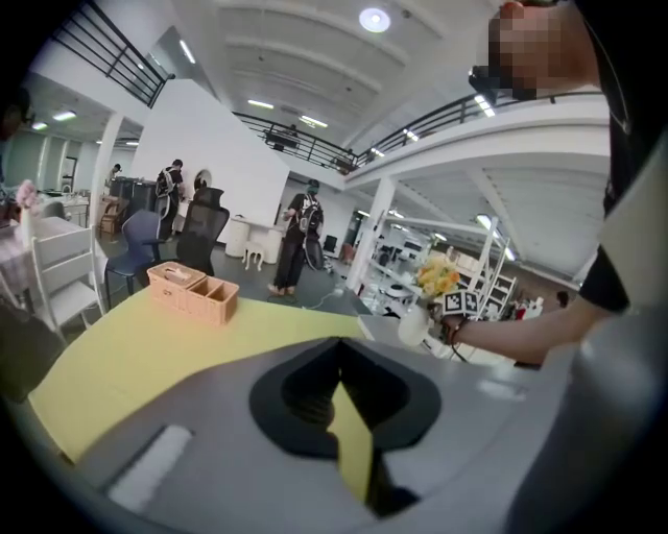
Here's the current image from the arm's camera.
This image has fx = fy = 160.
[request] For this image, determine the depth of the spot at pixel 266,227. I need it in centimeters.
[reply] 291.3 cm
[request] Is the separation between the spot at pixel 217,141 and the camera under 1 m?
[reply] no
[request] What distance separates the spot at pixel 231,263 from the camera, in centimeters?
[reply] 253.6 cm
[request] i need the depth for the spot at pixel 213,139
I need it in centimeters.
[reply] 222.8 cm
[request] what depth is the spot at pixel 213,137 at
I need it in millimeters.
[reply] 2213 mm
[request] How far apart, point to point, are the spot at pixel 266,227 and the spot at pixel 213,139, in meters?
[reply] 2.274 m
